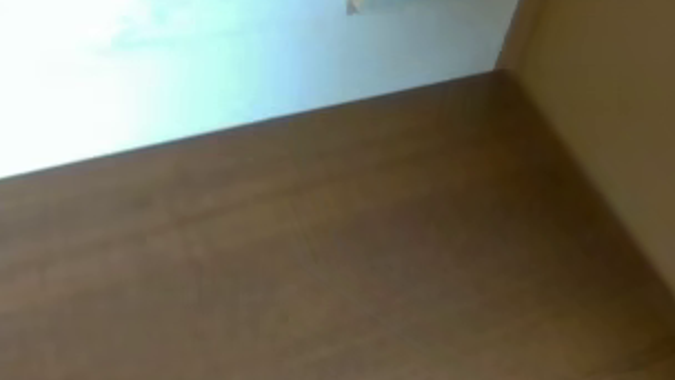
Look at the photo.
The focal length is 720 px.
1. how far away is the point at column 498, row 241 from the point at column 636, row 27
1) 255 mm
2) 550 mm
1)
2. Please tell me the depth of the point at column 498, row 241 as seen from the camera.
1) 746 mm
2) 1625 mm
1)
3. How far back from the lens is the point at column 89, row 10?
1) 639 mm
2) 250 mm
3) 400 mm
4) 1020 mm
1)
